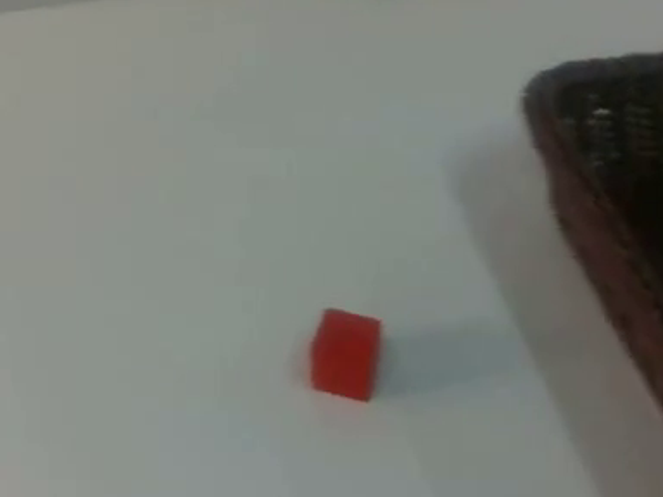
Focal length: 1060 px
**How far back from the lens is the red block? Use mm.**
485

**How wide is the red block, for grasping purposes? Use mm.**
31

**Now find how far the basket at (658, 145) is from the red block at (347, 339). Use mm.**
218

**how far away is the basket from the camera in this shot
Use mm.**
568

